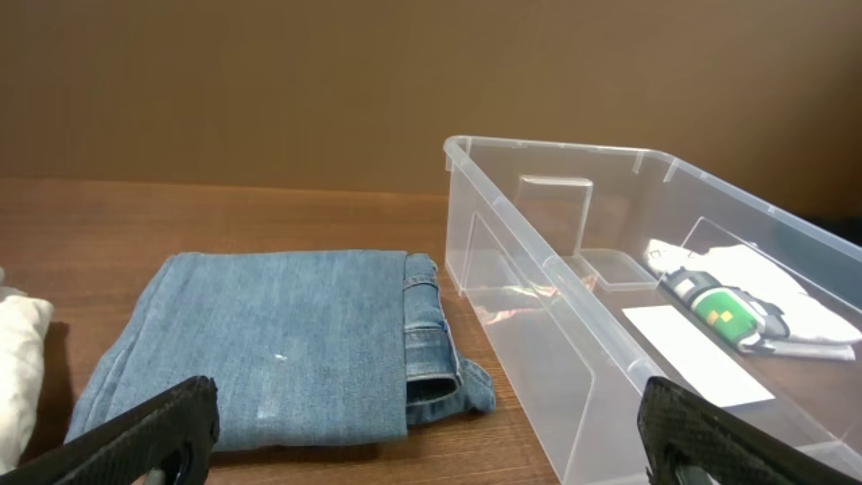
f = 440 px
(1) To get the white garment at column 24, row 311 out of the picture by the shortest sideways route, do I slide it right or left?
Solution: Left.
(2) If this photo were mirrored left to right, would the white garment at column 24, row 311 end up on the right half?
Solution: Yes.
